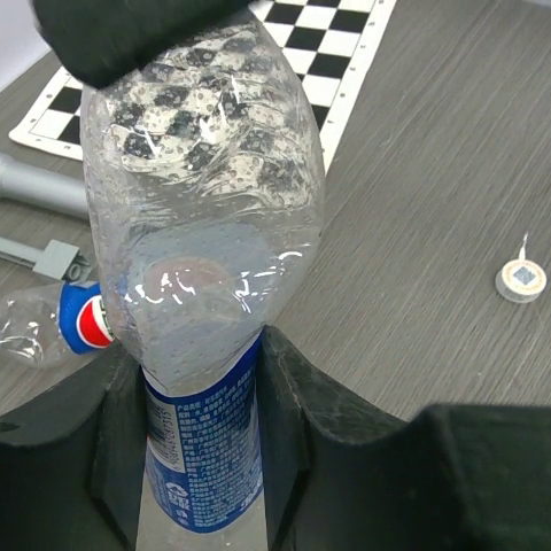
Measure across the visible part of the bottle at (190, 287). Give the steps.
True size: about 4.5 cm
Edges: (104, 300), (306, 271)
Apparent size = sqrt((306 - 104)^2 + (300 - 271)^2) = 204 px
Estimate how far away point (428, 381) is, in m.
0.339
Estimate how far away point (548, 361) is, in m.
0.332
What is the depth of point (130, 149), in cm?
9.3
